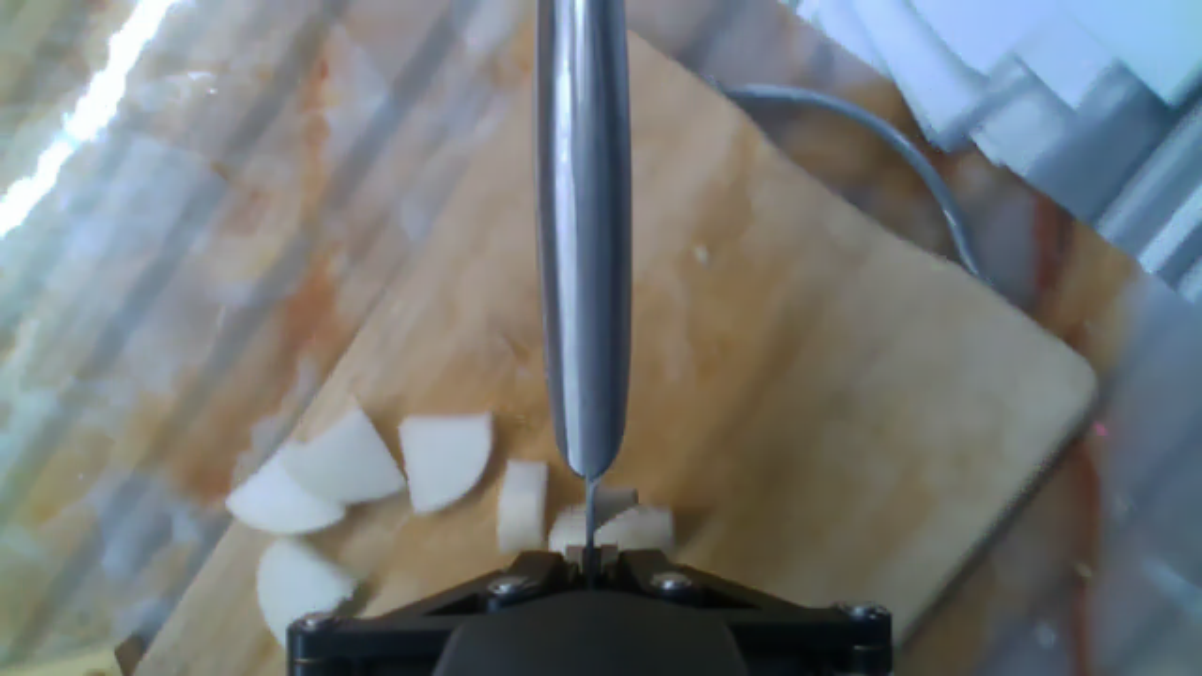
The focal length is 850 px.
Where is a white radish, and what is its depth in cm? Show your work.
Pixel: (444, 440)
Edge pixels: (445, 417), (449, 504)
Size in the image = √((449 - 445)² + (504 - 417)²) = 87 px
Real size ≈ 3.3 cm
Distance = focal length · real size / size in the image = 850 · 3.3 / 87 = 32.2 cm
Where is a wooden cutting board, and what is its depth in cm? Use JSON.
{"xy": [857, 400], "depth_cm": 31.8}
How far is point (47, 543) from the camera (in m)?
0.361
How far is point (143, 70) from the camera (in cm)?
32.9
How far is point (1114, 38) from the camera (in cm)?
30.6
